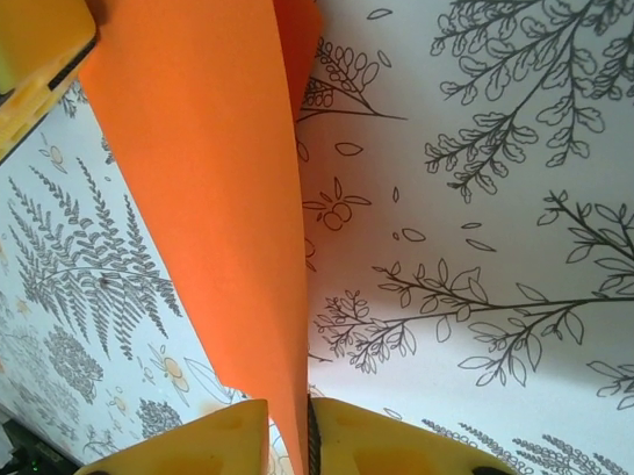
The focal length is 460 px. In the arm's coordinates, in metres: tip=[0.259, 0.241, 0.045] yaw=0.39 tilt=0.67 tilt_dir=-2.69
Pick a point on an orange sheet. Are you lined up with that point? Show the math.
Orange sheet: pixel (193, 88)
Where the gripper would land if it went straight down: (371, 331)
Offset right in the picture ≈ -0.049 m
Offset up in the picture ≈ 0.058 m
Picture right, in the arm's axes = (cos(yaw), sin(yaw)) = (cos(0.39), sin(0.39)) = (0.925, 0.380)
Picture up, in the arm's axes = (-sin(yaw), cos(yaw)) = (-0.380, 0.925)
Move = offset right · picture right + offset up · picture up = -0.049 · (0.925, 0.380) + 0.058 · (-0.380, 0.925) = (-0.067, 0.035) m
Target = tip + move = (0.259, 0.241) + (-0.067, 0.035) = (0.192, 0.276) m
Distance to move = √((-0.067)² + 0.035²) = 0.076 m
Lined up (within 0.02 m)? 0.076 ≥ 0.02, so no
